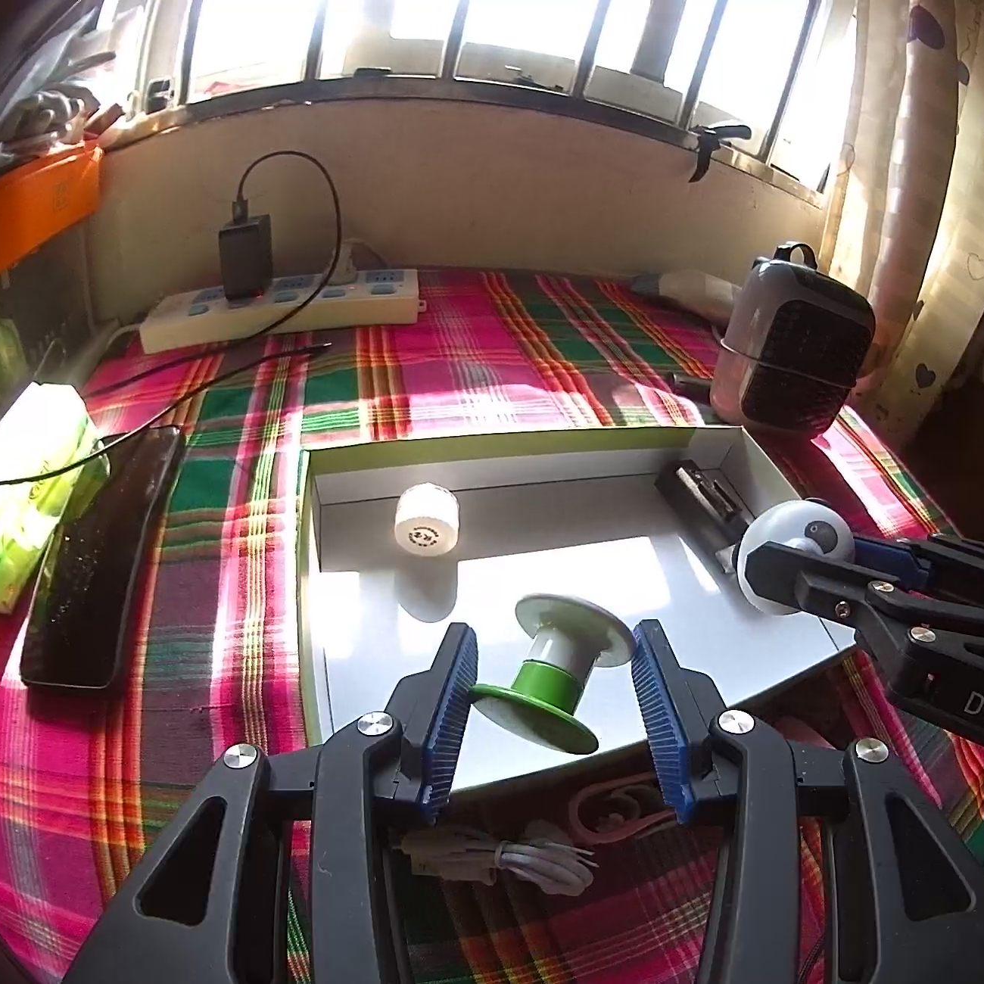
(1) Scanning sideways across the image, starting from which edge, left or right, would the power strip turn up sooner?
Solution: Left
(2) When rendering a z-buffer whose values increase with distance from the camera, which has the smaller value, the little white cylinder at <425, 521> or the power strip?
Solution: The little white cylinder
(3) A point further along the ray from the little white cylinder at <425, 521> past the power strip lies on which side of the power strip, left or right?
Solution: Left
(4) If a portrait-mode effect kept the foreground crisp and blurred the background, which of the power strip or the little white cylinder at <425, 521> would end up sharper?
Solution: The little white cylinder
